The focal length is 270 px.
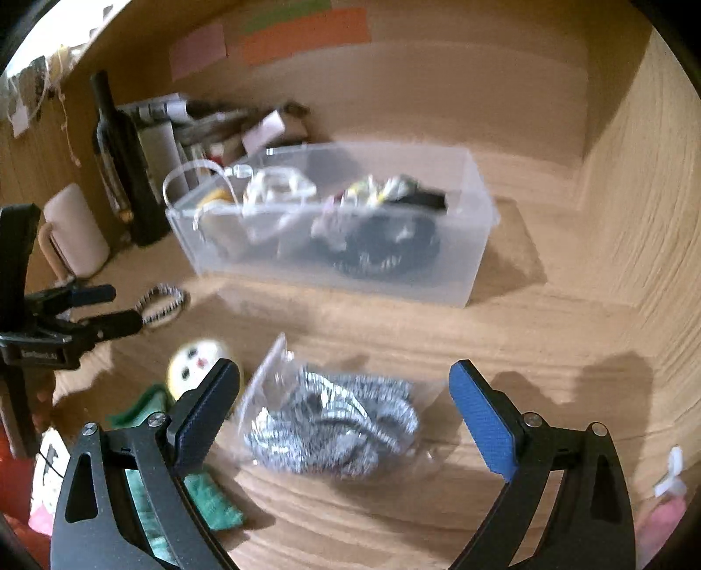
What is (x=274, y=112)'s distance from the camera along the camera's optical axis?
29.8cm

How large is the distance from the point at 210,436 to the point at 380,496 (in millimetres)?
84

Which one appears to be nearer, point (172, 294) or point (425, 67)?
point (172, 294)

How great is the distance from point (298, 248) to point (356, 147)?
153 millimetres

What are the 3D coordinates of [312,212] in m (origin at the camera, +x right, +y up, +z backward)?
(-0.019, 0.048, -0.158)

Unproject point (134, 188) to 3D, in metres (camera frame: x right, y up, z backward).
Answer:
(-0.293, 0.143, -0.273)

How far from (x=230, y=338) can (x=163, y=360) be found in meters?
0.063

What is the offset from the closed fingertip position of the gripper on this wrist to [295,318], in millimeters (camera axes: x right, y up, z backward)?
(-36, 16, -64)

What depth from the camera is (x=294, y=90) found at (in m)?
0.323

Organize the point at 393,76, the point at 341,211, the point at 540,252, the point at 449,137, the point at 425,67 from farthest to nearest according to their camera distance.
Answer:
the point at 449,137
the point at 393,76
the point at 425,67
the point at 540,252
the point at 341,211

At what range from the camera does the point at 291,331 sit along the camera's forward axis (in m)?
0.185

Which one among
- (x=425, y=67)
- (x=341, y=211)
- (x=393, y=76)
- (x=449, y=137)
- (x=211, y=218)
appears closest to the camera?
(x=341, y=211)

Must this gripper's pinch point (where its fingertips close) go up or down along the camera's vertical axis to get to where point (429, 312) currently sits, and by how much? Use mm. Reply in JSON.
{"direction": "up", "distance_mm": 21}

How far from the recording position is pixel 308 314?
195mm

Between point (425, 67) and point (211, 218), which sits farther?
point (425, 67)

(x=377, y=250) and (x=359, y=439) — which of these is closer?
(x=359, y=439)

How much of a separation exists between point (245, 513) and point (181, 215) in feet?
0.715

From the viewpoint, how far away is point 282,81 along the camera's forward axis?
1.035 ft

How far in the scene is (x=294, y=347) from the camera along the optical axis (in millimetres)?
174

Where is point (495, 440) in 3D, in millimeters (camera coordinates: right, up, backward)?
(47, -47, -65)

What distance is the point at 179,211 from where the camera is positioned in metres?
0.190

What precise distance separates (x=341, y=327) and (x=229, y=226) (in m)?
0.112

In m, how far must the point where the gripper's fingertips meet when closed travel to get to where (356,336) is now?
0.047

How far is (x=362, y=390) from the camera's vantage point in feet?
0.367

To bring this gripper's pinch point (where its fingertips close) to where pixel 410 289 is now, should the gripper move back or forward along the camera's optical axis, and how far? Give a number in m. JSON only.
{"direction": "forward", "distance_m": 0.055}

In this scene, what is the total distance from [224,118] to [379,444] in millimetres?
390

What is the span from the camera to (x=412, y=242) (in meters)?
0.154
